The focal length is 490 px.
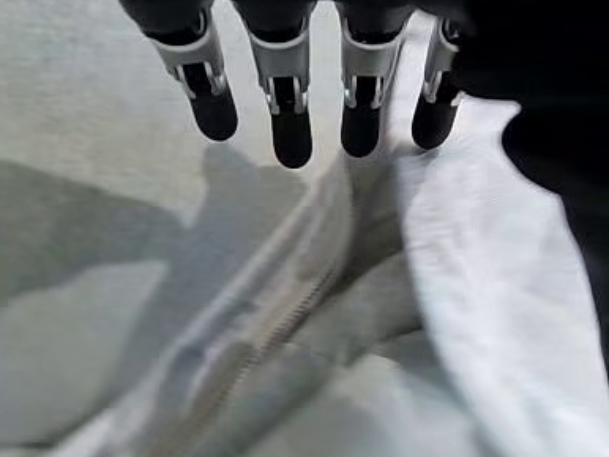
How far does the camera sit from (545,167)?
0.062 m

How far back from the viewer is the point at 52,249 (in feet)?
0.614

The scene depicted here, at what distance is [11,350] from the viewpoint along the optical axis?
7.37 inches

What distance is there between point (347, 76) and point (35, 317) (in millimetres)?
145

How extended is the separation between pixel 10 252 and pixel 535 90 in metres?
0.179

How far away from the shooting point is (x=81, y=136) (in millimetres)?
184

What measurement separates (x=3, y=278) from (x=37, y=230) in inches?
0.76

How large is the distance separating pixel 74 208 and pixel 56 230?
10 millimetres

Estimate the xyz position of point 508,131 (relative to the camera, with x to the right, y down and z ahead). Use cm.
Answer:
(2.8, -1.3, 6.7)

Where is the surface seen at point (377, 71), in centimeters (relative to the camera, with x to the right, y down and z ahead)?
(2.2, -4.7, 14.4)

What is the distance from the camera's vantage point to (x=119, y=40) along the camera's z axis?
0.598ft

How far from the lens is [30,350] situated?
0.192 meters

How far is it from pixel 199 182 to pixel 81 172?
51 millimetres

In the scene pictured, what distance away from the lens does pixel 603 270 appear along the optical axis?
64 mm

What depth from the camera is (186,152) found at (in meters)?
0.214

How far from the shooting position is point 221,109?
15.2 cm

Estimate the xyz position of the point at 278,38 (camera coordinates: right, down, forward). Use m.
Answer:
(-0.007, -0.050, 0.128)
